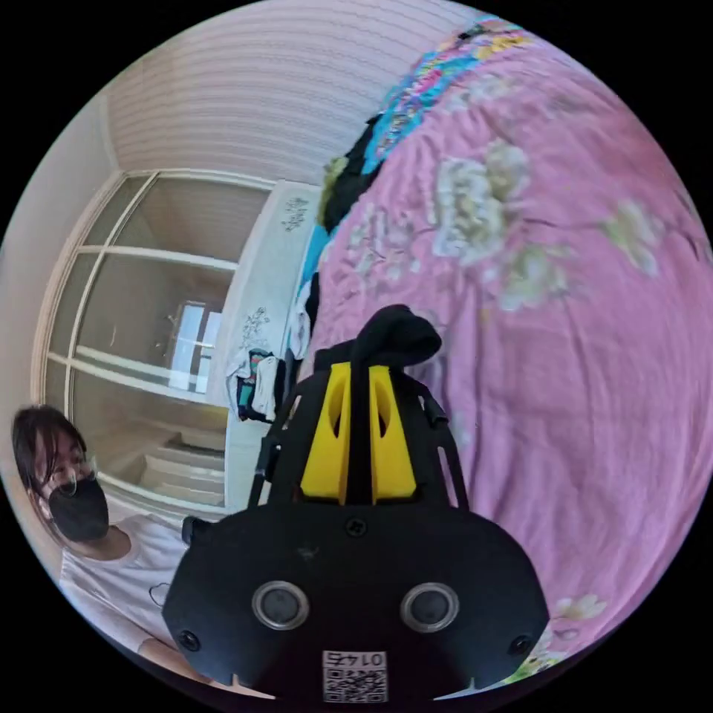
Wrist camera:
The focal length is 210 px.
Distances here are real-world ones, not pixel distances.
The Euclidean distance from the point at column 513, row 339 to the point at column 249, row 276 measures 68 inches.
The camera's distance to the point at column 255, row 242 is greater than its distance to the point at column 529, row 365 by 52 inches.
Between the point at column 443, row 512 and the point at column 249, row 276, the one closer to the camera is the point at column 443, row 512.
